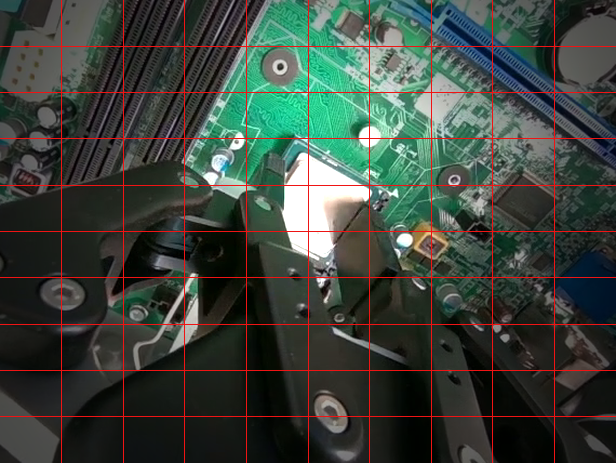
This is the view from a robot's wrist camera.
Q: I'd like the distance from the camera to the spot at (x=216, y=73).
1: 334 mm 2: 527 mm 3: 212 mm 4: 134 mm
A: 4
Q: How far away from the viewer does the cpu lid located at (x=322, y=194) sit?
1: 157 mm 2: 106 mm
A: 1
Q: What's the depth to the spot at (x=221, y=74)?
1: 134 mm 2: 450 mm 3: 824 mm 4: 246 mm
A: 1
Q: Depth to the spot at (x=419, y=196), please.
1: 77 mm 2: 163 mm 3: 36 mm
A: 2
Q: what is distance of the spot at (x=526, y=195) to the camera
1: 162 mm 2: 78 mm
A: 1
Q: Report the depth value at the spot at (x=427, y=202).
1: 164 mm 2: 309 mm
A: 1
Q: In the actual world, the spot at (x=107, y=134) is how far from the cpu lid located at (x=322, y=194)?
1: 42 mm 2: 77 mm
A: 2
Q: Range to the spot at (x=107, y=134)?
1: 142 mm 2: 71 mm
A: 1
